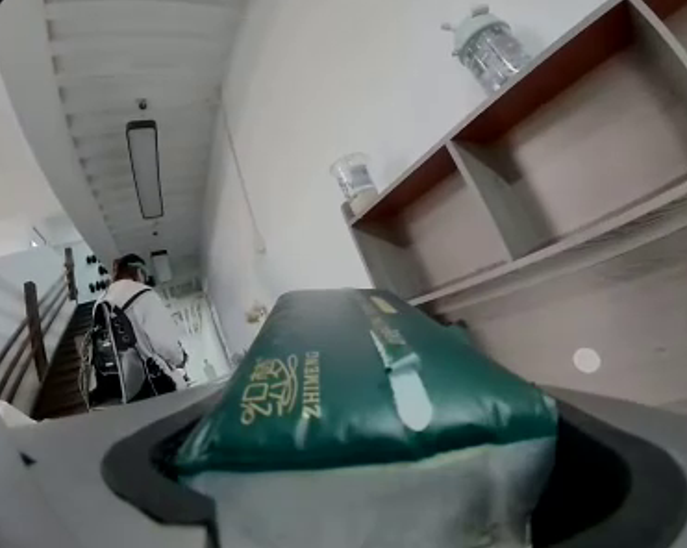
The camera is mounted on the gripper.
Need the closer of the surface at <397, 199> and the surface at <256, 252> to the camera. -> the surface at <397, 199>
Distance of the surface at <556, 308> from the lens? -> 41 centimeters
In this photo, does the surface at <182, 315> lie less than 700 centimeters from the point the shot was taken from? -> yep
Can you tell me whether the surface at <495, 324> or the surface at <171, 243> is closer to the camera? -> the surface at <495, 324>
From the camera, how far is the surface at <345, 186>? -> 59 centimeters
What is the Euclidean distance between the surface at <182, 315> and the surface at <397, 199>? -> 537 centimeters
